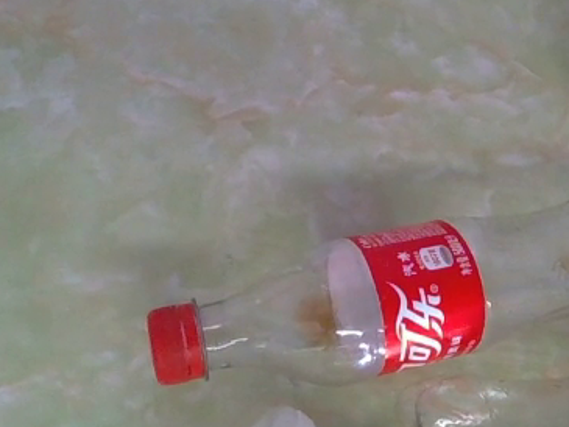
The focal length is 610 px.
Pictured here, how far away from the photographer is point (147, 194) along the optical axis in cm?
28.9

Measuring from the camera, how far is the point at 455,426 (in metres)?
0.237

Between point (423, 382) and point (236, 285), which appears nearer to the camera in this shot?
point (423, 382)

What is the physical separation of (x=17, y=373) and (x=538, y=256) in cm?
22.1

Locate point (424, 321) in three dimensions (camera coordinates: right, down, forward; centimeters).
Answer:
(5.5, 4.2, 23.3)

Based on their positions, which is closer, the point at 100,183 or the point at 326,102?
the point at 100,183

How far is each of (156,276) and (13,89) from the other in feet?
0.345

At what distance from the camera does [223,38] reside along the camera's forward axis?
0.319 metres

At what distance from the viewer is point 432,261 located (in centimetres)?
23.9

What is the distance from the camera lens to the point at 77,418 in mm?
257

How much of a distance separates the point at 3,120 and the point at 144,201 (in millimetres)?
69

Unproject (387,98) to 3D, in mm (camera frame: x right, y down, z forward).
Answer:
(56, -61, 327)

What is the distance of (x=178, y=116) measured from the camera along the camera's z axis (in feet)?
0.992

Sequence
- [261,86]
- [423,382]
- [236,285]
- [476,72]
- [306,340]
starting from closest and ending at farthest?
[306,340] < [423,382] < [236,285] < [261,86] < [476,72]

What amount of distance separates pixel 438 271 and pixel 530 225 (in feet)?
0.192

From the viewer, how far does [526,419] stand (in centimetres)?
24.6

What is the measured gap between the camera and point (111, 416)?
0.260 metres

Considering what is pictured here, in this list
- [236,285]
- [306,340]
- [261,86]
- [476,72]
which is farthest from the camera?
[476,72]

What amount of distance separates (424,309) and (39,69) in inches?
8.02

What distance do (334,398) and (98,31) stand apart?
205mm

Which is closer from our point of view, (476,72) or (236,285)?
(236,285)

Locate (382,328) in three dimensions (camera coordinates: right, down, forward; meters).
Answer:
(0.038, 0.044, 0.230)

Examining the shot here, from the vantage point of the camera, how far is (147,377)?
0.873 feet
